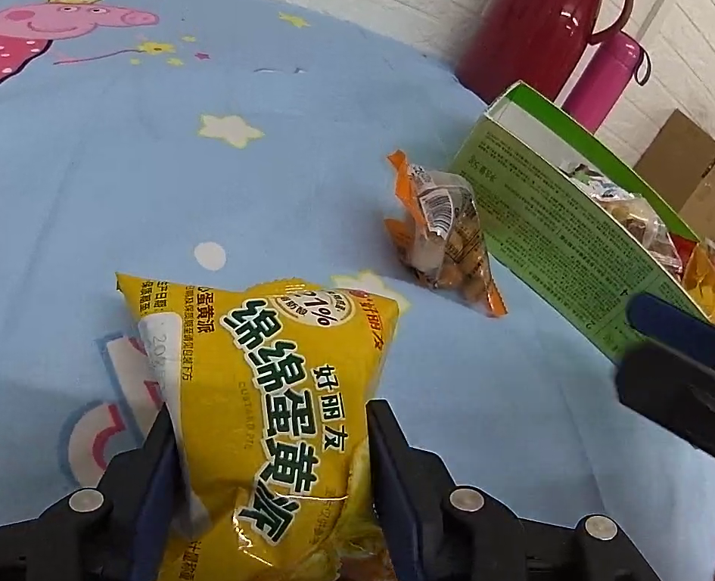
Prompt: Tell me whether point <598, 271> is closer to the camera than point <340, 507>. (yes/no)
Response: no

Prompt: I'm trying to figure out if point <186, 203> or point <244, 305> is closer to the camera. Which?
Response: point <244, 305>

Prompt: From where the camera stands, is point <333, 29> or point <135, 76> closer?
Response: point <135, 76>

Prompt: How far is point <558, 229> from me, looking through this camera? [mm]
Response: ~271 mm

